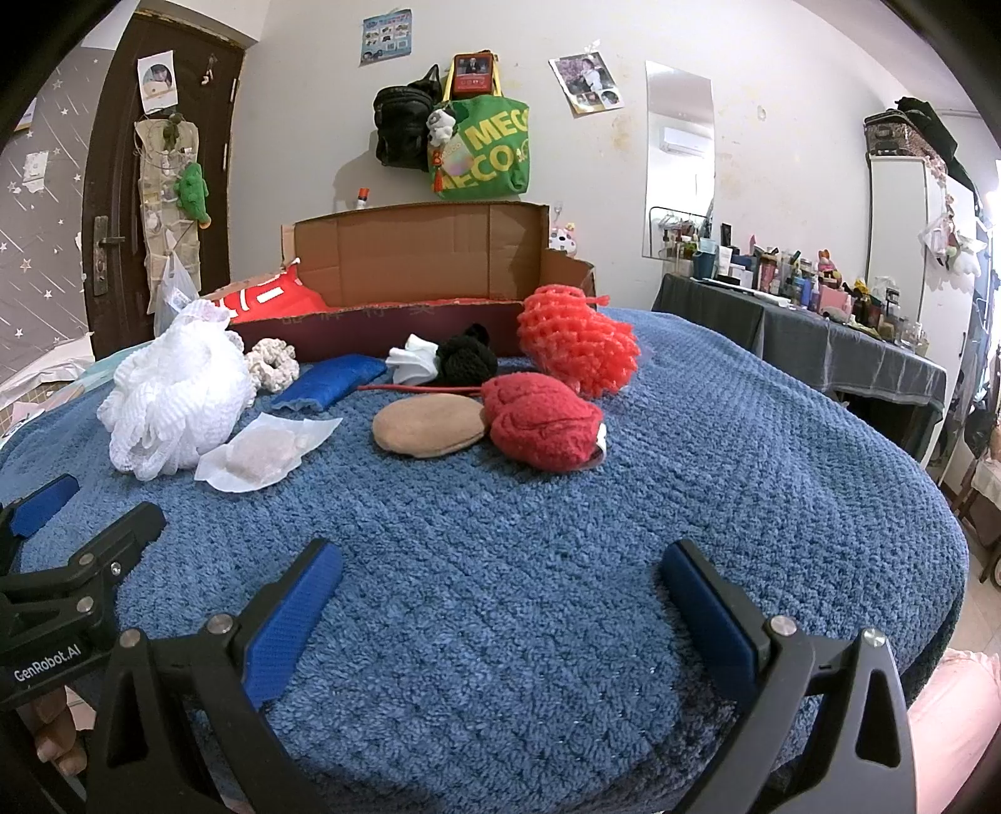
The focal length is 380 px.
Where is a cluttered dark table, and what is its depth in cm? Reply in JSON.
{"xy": [813, 339], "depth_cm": 71.5}
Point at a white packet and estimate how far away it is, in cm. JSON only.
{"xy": [263, 454], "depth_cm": 14.3}
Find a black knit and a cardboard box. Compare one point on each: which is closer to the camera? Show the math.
Black knit: at (466, 360), depth ≈ 20.8 cm
Cardboard box: at (425, 263), depth ≈ 47.3 cm
Comparison: 20.8 < 47.3
Closer: black knit
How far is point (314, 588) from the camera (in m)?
0.083
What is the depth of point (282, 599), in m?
0.070
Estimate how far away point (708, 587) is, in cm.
7.8
